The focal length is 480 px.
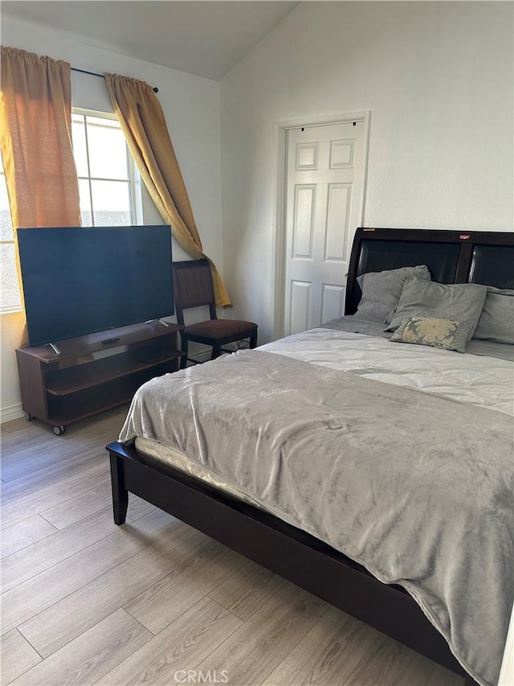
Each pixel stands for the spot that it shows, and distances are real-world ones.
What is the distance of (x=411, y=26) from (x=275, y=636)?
3.71 metres

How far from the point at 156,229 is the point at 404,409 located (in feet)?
8.49

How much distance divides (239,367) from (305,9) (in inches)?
121

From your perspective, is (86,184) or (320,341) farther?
(86,184)

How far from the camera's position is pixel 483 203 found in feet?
10.6

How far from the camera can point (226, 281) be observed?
191 inches

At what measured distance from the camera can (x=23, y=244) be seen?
2.90 m

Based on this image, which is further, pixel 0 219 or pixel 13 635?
pixel 0 219

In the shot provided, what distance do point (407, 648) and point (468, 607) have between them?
0.53m

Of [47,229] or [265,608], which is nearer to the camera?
[265,608]

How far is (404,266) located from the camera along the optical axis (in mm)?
3520

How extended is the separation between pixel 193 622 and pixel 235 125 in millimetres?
3982

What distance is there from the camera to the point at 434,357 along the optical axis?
8.32ft

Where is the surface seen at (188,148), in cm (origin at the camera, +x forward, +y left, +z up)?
(425, 60, 171)

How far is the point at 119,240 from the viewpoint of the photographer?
347 cm

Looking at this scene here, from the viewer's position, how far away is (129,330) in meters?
3.78

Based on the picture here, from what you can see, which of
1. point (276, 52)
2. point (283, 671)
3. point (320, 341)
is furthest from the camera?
point (276, 52)

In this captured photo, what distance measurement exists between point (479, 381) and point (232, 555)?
1337 mm

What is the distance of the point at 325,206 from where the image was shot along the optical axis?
4.06 m

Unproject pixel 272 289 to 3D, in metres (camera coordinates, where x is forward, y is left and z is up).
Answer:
(4.46, -0.14, 0.49)

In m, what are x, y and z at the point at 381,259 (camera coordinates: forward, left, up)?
(3.62, -0.93, 0.63)

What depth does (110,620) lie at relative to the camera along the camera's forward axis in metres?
1.78

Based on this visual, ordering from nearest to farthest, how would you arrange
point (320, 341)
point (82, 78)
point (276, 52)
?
1. point (320, 341)
2. point (82, 78)
3. point (276, 52)
